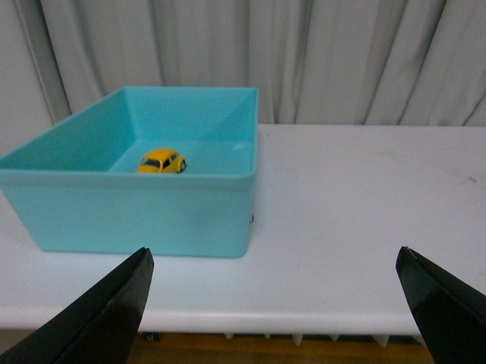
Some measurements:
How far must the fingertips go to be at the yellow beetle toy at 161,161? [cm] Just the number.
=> 39.1
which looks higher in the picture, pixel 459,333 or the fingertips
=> the fingertips
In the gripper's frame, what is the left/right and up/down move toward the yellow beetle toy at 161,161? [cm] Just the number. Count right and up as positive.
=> -13.3, -12.9
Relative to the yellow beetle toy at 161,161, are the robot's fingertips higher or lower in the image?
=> lower
